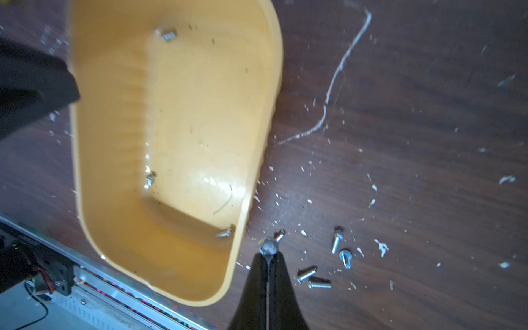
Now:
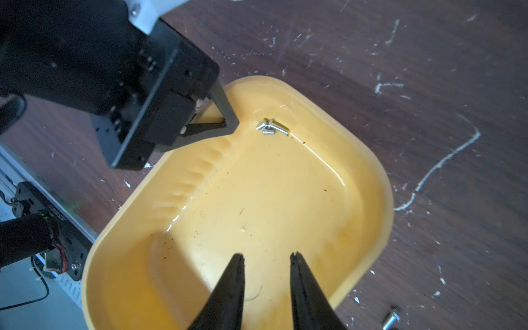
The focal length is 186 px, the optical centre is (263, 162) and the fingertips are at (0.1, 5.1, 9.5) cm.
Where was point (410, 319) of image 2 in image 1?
[355, 235]
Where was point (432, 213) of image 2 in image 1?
[348, 121]
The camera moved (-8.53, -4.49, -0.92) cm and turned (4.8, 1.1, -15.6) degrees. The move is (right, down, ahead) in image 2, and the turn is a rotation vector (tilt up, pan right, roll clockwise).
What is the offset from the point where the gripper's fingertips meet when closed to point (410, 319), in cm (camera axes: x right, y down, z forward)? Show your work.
In image 1: (355, 235)
Lens distortion: small
With the camera's turn undone = (355, 235) rotated by (-4.8, -1.1, 15.6) degrees = (329, 276)
Parallax in x = 329 - 410 = -81 px
Pixels from centre = 329 - 263 = 66 px
Depth = (focal length * move right - pixels from centre * move ahead) / parallax = (186 * (-8.53) - 66 * (-0.92)) / (-81) = (-1586.58 - (-60.72)) / (-81) = -1525.86 / (-81) = 18.8 cm
Right of the camera: about 15.0 cm
Down from the camera: about 14.9 cm
From the fingertips = (right, down, depth) - fingertips = (15.0, 14.9, 18.8) - (0.1, 5.1, 9.5) = (14.9, 9.8, 9.3) cm
Between the fingers? no
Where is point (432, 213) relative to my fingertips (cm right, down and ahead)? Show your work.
In image 1: (348, 121)
Lens distortion: small
With the camera's turn undone = (348, 121) rotated by (-4.8, -1.1, 15.6) degrees = (349, 160)
Parallax in x = 349 - 432 = -83 px
Pixels from centre = 349 - 263 = 86 px
Depth = (focal length * move right - pixels from centre * move ahead) / parallax = (186 * (-8.53) - 86 * (-0.92)) / (-83) = (-1586.58 - (-79.12)) / (-83) = -1507.46 / (-83) = 18.2 cm
Right of the camera: about 16.7 cm
Down from the camera: about 4.7 cm
From the fingertips = (right, down, depth) - fingertips = (16.7, 4.7, 18.2) - (0.1, 5.1, 9.5) = (16.6, -0.4, 8.7) cm
Between the fingers? no
